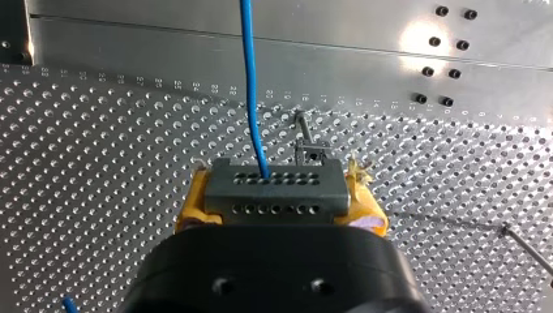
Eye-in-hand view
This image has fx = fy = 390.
* **depth to point (41, 149):** 47 cm
* **camera-to-point (485, 148) distance:** 47 cm
* **straight-line distance point (535, 47) to point (41, 149):** 58 cm
* **point (535, 47) depth estimate:** 43 cm
* **deeper object, point (76, 275) vs point (69, 38):** point (76, 275)
